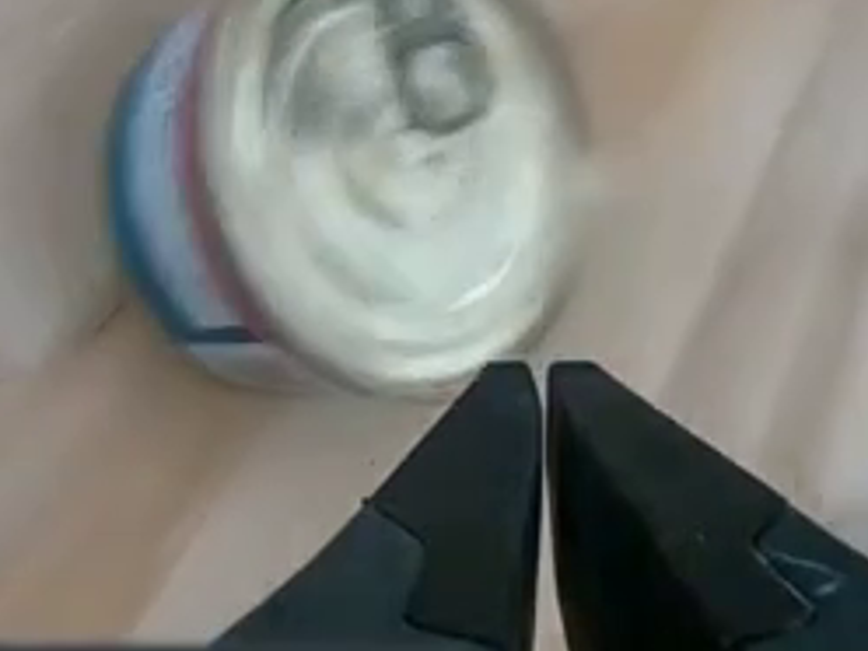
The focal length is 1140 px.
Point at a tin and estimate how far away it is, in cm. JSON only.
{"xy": [348, 124], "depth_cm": 18.9}
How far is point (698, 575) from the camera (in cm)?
6.5
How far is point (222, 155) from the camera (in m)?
0.175
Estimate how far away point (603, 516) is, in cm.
8.0
